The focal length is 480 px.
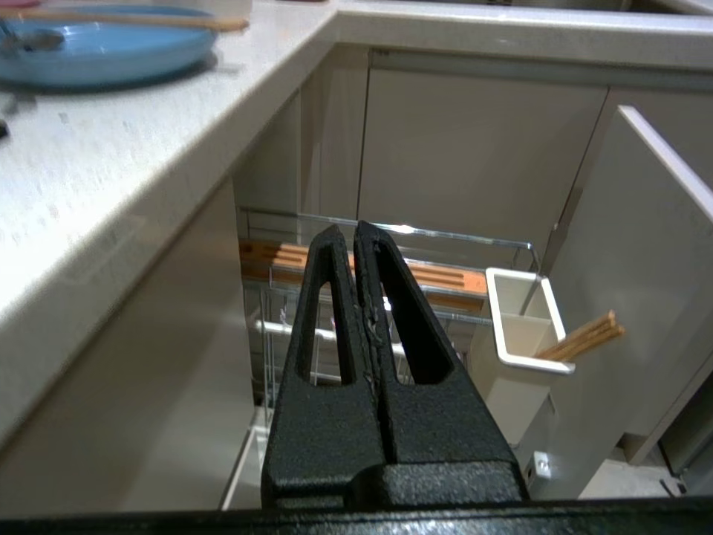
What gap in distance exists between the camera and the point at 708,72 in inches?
24.75

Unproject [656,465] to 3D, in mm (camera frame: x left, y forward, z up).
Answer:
(-638, 1086, -426)

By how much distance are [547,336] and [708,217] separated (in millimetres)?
226

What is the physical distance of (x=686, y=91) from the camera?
25.39 inches

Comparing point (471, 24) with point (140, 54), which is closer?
point (140, 54)

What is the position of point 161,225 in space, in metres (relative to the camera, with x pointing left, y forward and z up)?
(0.103, 0.243, 0.022)

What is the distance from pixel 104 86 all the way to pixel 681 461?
1.20 metres

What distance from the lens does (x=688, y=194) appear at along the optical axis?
432 mm

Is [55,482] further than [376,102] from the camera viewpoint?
No

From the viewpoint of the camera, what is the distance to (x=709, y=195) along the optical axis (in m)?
0.42

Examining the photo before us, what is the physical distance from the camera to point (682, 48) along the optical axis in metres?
0.61

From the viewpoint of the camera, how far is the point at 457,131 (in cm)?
72.0

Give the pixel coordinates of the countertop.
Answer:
(56, 193)

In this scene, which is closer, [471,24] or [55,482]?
[55,482]

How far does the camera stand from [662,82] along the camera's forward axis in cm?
64.1

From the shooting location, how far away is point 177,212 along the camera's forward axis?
25.7 centimetres

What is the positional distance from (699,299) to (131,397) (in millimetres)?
430

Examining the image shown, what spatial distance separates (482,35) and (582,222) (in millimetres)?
272
